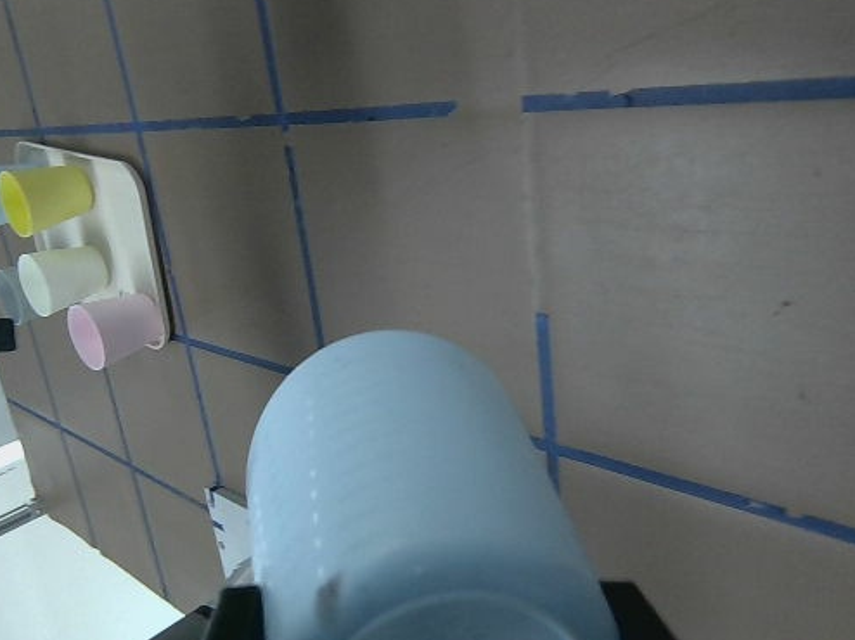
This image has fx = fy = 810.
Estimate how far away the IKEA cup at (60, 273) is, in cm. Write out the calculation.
Real size ≈ 10.1 cm
Opposite edges: (23, 290), (100, 256)
Size in the image = √((100 - 23)² + (290 - 256)²) = 84 px
Distance from the camera = focal length × real size / size in the image = 810 × 10.1 / 84 = 97.4 cm
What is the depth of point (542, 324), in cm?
54.3
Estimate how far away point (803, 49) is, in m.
0.376
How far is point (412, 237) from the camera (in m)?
0.601
